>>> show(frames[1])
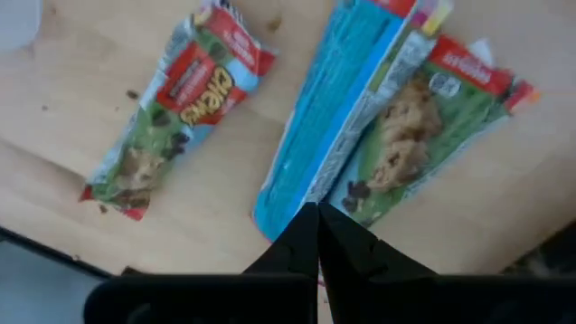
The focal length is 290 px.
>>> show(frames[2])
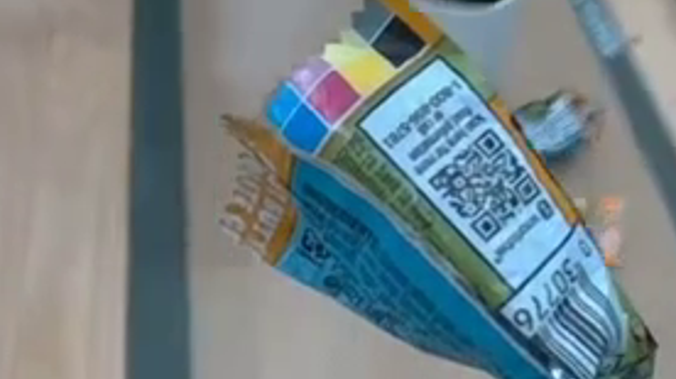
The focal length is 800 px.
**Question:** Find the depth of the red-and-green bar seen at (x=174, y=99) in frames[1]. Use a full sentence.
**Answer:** Relative to the camera, the red-and-green bar seen at (x=174, y=99) in frames[1] sits at a depth of 13.8 centimetres.

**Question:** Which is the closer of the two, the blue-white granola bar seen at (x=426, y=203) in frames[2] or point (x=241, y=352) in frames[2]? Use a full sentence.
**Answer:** Of the blue-white granola bar seen at (x=426, y=203) in frames[2] and point (x=241, y=352) in frames[2], nearest the camera position is the blue-white granola bar seen at (x=426, y=203) in frames[2].

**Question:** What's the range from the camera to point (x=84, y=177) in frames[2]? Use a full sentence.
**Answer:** The distance between the lens and point (x=84, y=177) in frames[2] is 39.6 centimetres.

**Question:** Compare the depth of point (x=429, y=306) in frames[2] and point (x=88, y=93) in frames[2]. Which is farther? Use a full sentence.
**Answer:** Of point (x=429, y=306) in frames[2] and point (x=88, y=93) in frames[2], the more remote from the camera is point (x=88, y=93) in frames[2].

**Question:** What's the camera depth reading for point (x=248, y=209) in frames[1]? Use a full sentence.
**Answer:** The distance from the camera to point (x=248, y=209) in frames[1] is 18.3 centimetres.

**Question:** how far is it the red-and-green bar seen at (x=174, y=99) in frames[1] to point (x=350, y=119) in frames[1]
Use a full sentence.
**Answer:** Measured point to point, the red-and-green bar seen at (x=174, y=99) in frames[1] and point (x=350, y=119) in frames[1] are 8.1 centimetres apart.

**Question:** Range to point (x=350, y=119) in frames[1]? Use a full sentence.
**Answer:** From where the picture was taken, point (x=350, y=119) in frames[1] is about 12.2 centimetres away.

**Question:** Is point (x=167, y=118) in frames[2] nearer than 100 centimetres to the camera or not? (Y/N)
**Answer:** Y.

